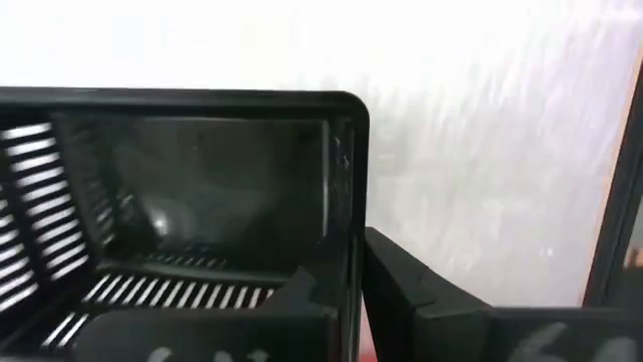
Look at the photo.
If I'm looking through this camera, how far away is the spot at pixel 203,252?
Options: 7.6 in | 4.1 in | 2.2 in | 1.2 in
7.6 in
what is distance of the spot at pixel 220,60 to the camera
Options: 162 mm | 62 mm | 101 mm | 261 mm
162 mm
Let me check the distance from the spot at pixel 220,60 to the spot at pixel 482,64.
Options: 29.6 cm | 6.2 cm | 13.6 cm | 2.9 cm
13.6 cm
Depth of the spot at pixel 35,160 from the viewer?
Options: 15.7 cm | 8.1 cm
15.7 cm
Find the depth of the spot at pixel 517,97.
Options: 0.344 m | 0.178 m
0.178 m
